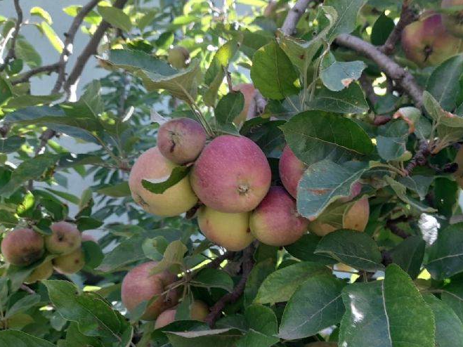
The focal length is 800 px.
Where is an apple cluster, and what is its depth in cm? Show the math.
Location: (46, 249)
Opposite edges: (1, 251), (93, 239)
Apparent span = sqrt((93 - 1)**2 + (251 - 239)**2) = 93 px
Real span ~ 9.8 cm
Distance = focal length * real span / apparent span = 800 * 9.8 / 93 = 84.3 cm
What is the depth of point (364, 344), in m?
0.453
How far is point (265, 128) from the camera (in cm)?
64.6
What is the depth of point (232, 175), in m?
0.560
